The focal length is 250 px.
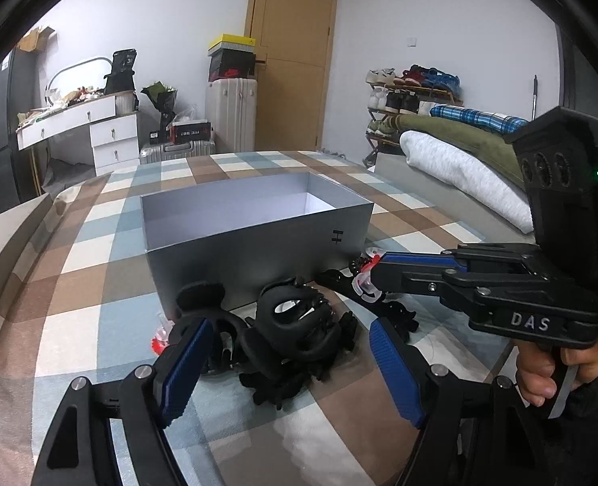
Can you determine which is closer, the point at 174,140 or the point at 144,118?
the point at 174,140

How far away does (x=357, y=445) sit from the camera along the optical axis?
0.313ft

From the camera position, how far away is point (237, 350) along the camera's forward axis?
0.123 m

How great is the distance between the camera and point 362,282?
16.2 cm

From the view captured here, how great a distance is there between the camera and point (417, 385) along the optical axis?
6.1 centimetres

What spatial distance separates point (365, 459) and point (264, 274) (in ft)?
0.446

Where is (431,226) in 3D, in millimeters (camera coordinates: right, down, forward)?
(211, -28, 353)

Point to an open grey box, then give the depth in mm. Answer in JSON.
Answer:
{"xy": [259, 240], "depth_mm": 154}

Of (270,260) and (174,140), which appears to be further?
(174,140)

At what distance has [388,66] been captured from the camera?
5.002 feet

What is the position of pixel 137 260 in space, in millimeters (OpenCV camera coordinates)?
(-158, 15, 204)

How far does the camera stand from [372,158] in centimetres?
173.7

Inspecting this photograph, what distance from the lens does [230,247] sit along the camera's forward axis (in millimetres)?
144

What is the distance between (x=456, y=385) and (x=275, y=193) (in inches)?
9.34

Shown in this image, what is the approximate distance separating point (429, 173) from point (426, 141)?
6.6 centimetres

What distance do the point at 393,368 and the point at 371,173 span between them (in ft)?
1.872

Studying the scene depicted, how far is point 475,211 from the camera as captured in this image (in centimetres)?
37.4

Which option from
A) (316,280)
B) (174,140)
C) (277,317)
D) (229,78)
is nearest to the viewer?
(277,317)
